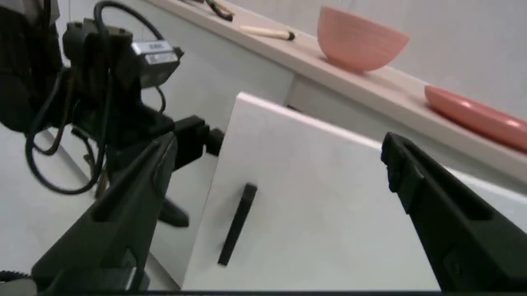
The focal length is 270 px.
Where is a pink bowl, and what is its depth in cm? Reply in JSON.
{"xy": [361, 39], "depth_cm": 36.9}
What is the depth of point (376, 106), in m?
0.310
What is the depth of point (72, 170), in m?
1.085
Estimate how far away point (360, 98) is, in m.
0.320
